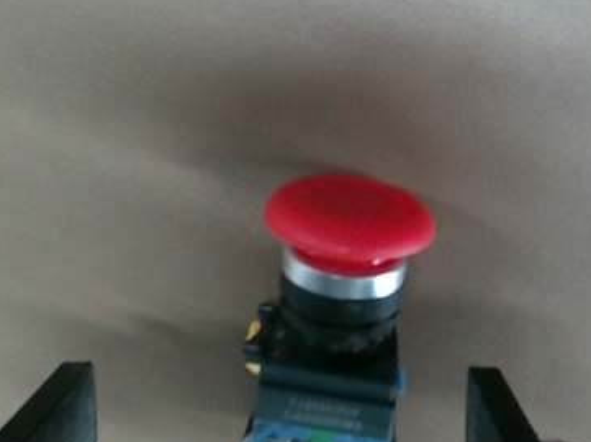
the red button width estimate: 37 mm
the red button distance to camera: 138 mm
